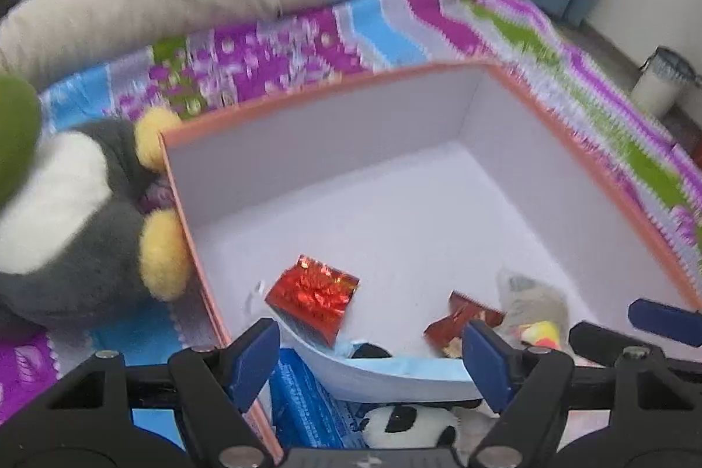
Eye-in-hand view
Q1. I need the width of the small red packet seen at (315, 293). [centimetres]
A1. About 5.6 centimetres.

